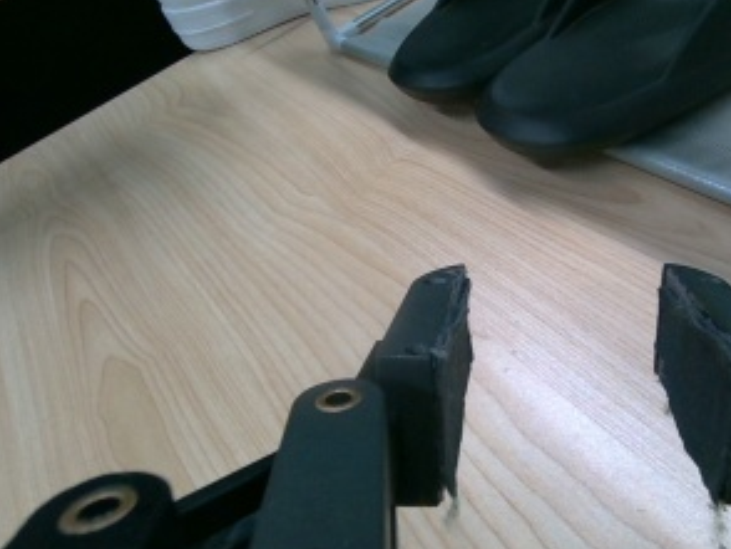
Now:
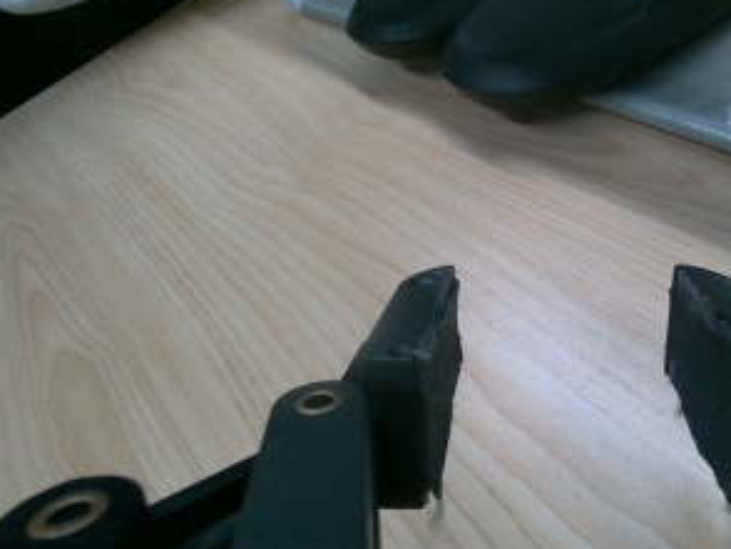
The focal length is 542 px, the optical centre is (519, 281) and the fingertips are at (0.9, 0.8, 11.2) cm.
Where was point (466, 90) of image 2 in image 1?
[498, 138]
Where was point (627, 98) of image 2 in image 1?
[646, 152]
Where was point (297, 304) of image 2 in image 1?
[334, 325]
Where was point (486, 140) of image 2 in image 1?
[513, 183]
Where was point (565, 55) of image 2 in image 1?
[592, 113]
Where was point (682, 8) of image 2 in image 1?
[699, 76]
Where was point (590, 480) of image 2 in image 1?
[604, 500]
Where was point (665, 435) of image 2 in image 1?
[671, 462]
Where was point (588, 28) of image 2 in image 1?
[613, 90]
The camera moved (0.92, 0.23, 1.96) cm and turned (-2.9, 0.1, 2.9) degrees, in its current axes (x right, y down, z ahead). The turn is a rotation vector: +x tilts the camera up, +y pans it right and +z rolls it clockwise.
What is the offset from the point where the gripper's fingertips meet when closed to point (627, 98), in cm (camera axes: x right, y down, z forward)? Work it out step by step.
Same point in image 1: (646, 152)
Lens distortion: small, but the parallax is too slight for a reliable depth
Depth ≈ 22.8 cm
Right of the camera = (x - centre x) · depth / focal length = (627 - 519) · 22.8 / 542 = 4.5 cm
Down from the camera = (y - centre y) · depth / focal length = (98 - 281) · 22.8 / 542 = -7.7 cm
From the fingertips = (right, down, depth) - fingertips = (4.5, -7.7, 22.8) - (0.9, 0.8, 11.2) = (3.6, -8.5, 11.6) cm
Would closing now pinch that exact spot? no
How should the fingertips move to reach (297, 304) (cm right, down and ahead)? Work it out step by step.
Same point in image 1: (334, 325)
Lens distortion: small
Corrected for the turn = (334, 325) rotated by (2.9, -0.1, -2.9) degrees = (335, 307)
Parallax in x = 335 - 297 = 38 px
Pixels from centre = 335 - 519 = -184 px
Depth = (focal length · move right - pixels from centre · move ahead) / parallax = (542 · 0.92 - (-184) · 1.96) / 38 = (498.64 - (-360.64)) / 38 = 859.28 / 38 = 22.6 cm
Right of the camera = (x - centre x) · depth / focal length = (297 - 519) · 22.6 / 542 = -9.3 cm
Down from the camera = (y - centre y) · depth / focal length = (304 - 281) · 22.6 / 542 = 1.0 cm
From the fingertips = (right, down, depth) - fingertips = (-9.3, 1.0, 22.6) - (0.9, 0.8, 11.2) = (-10.2, 0.2, 11.4) cm
Would closing now pinch that exact spot? no
